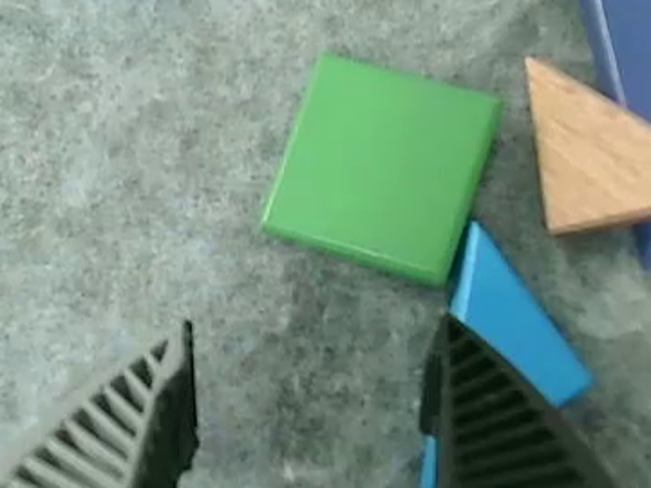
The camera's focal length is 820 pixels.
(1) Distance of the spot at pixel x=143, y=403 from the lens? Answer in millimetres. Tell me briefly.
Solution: From the viewpoint of this photo, the spot at pixel x=143, y=403 is 104 mm away.
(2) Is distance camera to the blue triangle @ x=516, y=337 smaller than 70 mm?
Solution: no
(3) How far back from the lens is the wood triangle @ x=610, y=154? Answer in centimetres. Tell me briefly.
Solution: Seen from the camera, the wood triangle @ x=610, y=154 lies at a depth of 13.0 cm.
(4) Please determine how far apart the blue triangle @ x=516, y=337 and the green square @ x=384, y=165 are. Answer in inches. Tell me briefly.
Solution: The distance of the blue triangle @ x=516, y=337 from the green square @ x=384, y=165 is about 1.4 in.
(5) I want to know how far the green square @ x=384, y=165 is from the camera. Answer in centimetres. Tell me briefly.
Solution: The estimated depth of the green square @ x=384, y=165 from the camera is 13.7 cm.
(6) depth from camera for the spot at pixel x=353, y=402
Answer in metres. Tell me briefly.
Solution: In camera coordinates, the spot at pixel x=353, y=402 has a depth of 0.138 m.
